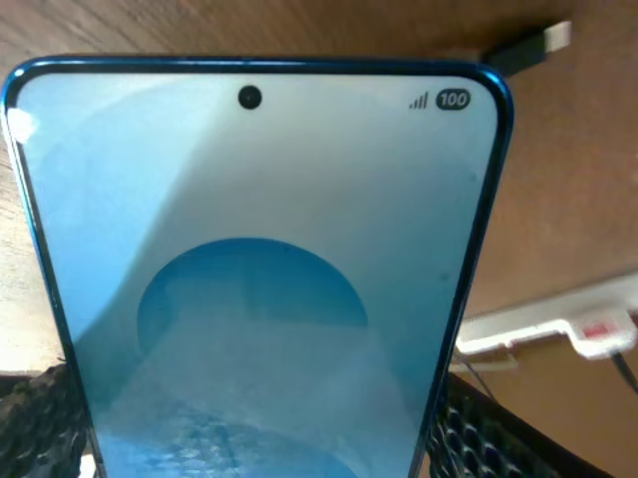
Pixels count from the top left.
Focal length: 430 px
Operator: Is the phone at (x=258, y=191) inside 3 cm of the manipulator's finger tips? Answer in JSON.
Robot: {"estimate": false}
